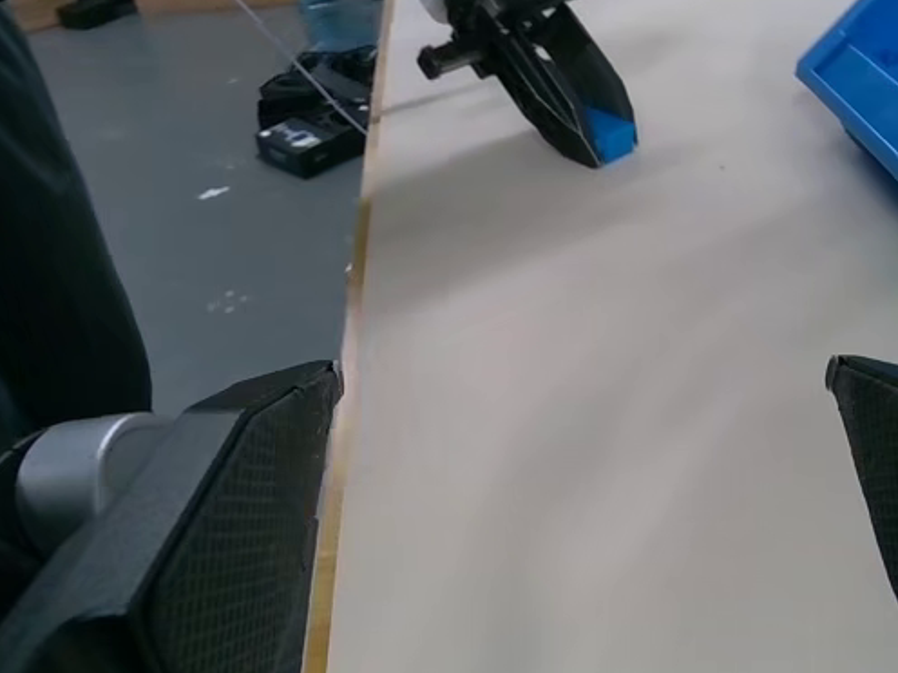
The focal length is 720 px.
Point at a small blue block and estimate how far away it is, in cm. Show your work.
Pixel: (614, 134)
Opposite edges: (608, 114), (622, 157)
Apparent size = sqrt((622 - 608)^2 + (157 - 114)^2) = 45 px
Real size ≈ 2.1 cm
Distance from the camera = focal length * real size / apparent size = 720 * 2.1 / 45 = 33.6 cm
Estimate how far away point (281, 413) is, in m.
0.079
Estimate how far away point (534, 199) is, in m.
0.318
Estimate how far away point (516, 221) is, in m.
0.304
